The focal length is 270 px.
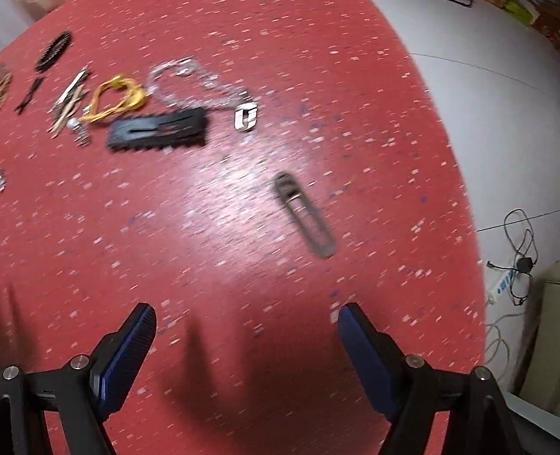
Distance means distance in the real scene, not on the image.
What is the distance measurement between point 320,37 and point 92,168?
8.72 inches

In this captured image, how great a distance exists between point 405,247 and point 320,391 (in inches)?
4.28

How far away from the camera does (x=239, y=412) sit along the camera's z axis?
0.14m

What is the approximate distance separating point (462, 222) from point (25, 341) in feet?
1.26

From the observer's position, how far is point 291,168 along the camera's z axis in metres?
0.17

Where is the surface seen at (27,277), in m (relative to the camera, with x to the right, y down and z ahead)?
(-0.218, 0.043, 0.153)

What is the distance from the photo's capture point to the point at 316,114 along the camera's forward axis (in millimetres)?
177

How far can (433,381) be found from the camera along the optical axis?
2.50 inches

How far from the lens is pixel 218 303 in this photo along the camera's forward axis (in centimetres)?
15.7

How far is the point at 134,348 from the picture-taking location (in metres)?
0.08

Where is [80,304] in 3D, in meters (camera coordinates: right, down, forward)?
(-0.146, 0.057, 0.153)

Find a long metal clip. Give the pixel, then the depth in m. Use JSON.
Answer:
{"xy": [306, 215], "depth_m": 0.166}

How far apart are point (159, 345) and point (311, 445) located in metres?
0.13

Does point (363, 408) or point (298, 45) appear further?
point (298, 45)

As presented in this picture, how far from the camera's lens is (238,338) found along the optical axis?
0.15 metres

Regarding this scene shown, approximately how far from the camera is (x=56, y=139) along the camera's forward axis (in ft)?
0.57
